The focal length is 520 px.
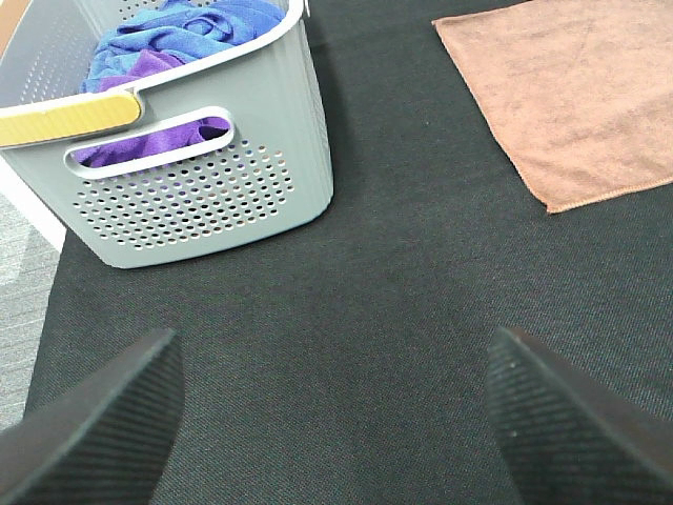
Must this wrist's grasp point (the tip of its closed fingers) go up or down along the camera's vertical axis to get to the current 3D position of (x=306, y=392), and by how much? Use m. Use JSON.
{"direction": "down", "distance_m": 0.086}

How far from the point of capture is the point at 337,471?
0.34 m

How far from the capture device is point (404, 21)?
66.9cm

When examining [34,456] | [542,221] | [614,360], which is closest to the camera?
[34,456]

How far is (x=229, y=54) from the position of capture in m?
0.32

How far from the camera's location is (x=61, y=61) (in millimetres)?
506

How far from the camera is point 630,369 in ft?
1.13

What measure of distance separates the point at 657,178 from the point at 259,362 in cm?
36.4

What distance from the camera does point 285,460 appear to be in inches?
13.64

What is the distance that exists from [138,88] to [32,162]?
10.1cm

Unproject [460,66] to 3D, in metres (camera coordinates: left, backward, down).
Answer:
(-0.141, -0.588, -0.183)

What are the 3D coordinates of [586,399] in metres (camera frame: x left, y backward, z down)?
(-0.042, -0.087, 0.028)

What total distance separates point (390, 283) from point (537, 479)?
32.3 cm

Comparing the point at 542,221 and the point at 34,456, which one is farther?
the point at 542,221

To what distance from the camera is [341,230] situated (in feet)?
1.52

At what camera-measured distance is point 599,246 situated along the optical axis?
409 millimetres

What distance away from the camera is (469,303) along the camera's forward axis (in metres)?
0.40

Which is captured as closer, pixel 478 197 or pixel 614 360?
pixel 614 360

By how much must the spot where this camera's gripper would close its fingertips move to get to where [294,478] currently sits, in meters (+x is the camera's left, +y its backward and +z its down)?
(0.026, -0.217, 0.129)

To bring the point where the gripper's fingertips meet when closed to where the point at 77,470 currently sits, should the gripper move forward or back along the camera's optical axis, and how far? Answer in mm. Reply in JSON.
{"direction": "back", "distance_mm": 47}

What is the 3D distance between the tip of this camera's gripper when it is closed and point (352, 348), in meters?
0.28

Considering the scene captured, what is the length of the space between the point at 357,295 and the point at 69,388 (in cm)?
23.7

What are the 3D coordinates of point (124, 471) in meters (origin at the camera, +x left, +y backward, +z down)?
(0.036, -0.091, 0.042)

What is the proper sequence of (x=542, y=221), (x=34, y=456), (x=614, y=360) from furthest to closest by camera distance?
(x=542, y=221)
(x=614, y=360)
(x=34, y=456)

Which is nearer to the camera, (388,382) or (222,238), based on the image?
(388,382)

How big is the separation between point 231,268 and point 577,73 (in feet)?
1.33
